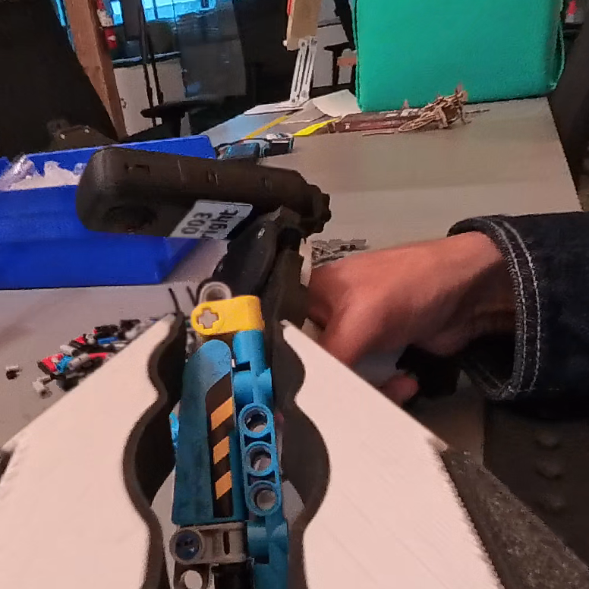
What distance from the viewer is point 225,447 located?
0.397ft

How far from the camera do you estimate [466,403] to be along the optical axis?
35.7 centimetres

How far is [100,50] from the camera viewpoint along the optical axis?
431.1 centimetres

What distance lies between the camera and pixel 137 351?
0.379 ft

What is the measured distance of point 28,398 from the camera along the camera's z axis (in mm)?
407

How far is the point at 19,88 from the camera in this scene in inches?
59.80
